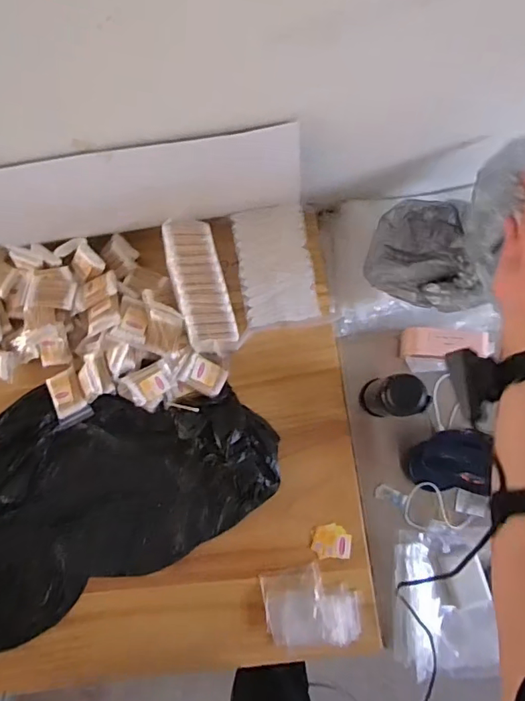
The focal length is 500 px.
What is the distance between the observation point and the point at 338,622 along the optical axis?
81.2 centimetres

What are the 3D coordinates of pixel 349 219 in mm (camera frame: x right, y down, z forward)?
(157, -235, 905)

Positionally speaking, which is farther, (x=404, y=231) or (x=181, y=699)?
(x=181, y=699)

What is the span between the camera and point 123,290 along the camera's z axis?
0.863 m

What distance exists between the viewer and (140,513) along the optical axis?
2.904ft

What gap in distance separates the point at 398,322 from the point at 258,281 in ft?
0.884

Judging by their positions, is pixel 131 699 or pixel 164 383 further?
pixel 131 699

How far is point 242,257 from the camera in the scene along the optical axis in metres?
0.839

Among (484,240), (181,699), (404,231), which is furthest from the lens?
(181,699)

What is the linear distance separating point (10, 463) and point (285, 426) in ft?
1.597

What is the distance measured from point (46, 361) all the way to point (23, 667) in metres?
0.537

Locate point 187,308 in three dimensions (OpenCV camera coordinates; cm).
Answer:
(-11.8, -6.6, 79.1)

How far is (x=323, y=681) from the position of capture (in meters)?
1.289

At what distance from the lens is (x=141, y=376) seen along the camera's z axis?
0.842 metres

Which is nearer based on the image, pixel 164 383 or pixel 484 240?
pixel 484 240

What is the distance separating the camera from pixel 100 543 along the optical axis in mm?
879

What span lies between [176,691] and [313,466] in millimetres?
917

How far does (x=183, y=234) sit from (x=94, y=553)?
1.862ft

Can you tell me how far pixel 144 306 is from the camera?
85.8cm

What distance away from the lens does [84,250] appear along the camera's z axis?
2.775ft

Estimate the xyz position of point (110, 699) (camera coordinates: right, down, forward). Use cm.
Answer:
(-40.3, 92.6, 134.1)

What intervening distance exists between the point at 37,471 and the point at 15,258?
0.375m

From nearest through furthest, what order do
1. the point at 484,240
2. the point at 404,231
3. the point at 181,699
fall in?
1. the point at 484,240
2. the point at 404,231
3. the point at 181,699
